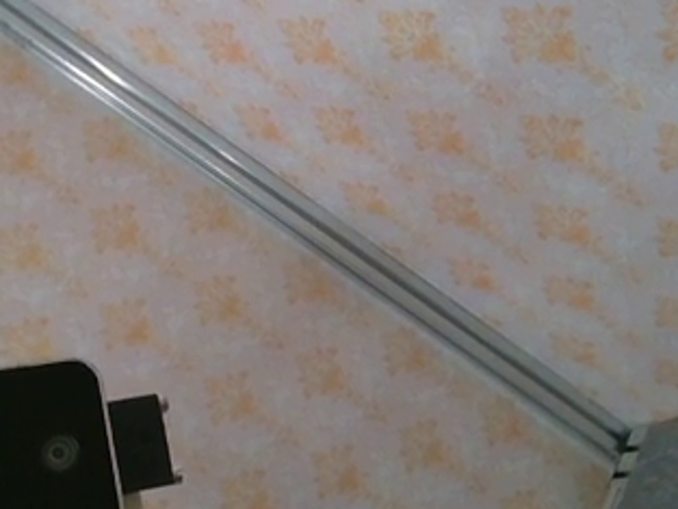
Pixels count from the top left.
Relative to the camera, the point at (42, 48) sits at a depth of 31.8 in.
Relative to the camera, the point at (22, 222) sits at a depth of 30.2 in.
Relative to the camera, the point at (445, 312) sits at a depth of 34.3 in.
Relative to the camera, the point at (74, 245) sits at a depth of 30.7 in.
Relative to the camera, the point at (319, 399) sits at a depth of 32.3 in.
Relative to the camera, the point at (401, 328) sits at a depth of 34.4 in.
